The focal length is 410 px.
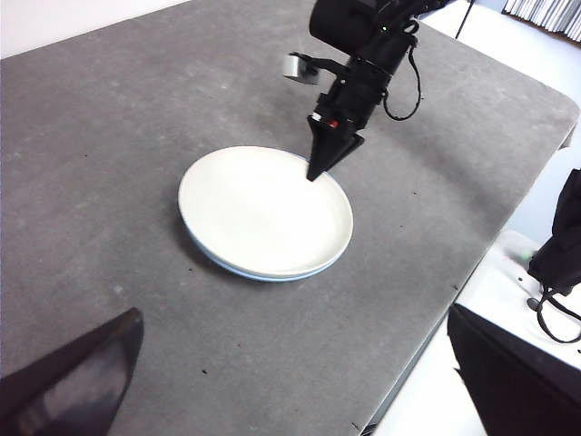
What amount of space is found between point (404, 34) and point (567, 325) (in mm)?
402

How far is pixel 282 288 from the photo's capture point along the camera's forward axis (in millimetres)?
487

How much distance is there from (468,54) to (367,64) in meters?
0.579

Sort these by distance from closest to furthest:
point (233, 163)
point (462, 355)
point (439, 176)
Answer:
1. point (462, 355)
2. point (233, 163)
3. point (439, 176)

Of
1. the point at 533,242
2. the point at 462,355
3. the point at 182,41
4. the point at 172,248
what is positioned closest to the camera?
the point at 462,355

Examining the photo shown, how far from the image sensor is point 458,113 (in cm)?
78.1

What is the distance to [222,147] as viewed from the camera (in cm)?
62.7

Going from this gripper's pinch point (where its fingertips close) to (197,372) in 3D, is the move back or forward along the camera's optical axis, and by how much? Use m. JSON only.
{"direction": "forward", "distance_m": 0.292}

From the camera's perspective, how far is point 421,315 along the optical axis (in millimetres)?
495

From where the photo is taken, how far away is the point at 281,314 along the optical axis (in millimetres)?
467

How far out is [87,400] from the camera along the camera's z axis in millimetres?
95

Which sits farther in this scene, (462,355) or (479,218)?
(479,218)

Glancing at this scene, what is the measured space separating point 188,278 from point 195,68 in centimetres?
43.9

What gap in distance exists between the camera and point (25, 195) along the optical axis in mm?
520

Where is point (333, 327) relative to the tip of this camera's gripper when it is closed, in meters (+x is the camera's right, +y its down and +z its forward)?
(0.040, 0.094, 0.344)

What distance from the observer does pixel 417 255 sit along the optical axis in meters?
0.551

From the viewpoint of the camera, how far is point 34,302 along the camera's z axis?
436 millimetres

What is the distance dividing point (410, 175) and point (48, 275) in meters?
0.510

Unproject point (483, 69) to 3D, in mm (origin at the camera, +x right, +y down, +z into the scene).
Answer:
(403, -323, 899)

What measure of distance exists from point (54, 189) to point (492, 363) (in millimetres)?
568

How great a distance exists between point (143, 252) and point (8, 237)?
153 mm

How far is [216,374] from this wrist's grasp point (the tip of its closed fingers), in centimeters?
33.0

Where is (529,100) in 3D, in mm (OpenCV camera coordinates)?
(474, -241, 846)

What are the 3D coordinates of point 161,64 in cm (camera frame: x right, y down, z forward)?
(-24.3, -27.6, 74.0)

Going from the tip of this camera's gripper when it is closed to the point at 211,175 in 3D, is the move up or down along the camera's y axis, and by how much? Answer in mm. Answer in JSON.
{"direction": "up", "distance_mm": 84}

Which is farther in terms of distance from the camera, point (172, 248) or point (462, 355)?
point (172, 248)

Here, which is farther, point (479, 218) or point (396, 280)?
point (479, 218)
